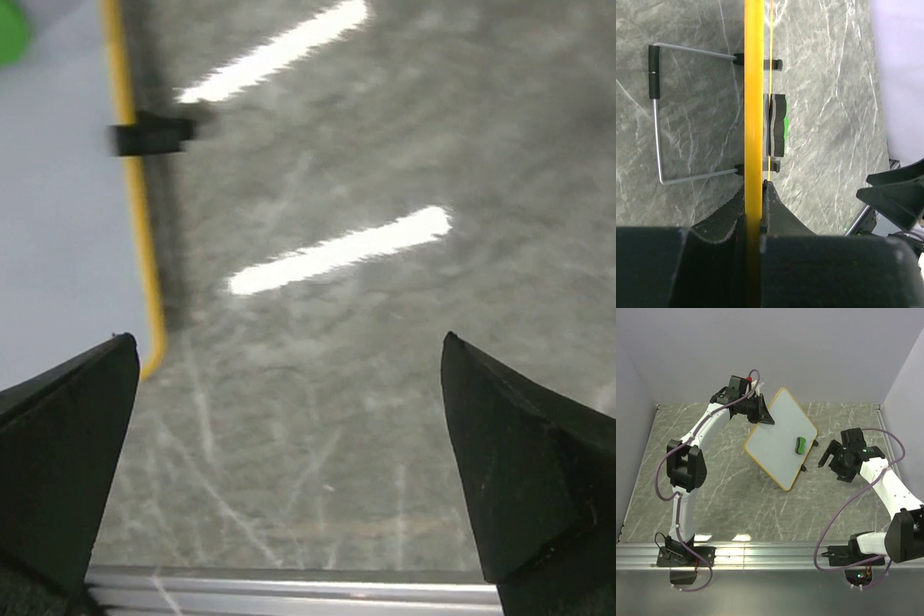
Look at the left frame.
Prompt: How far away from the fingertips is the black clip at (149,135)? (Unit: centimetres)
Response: 13.5 cm, roughly.

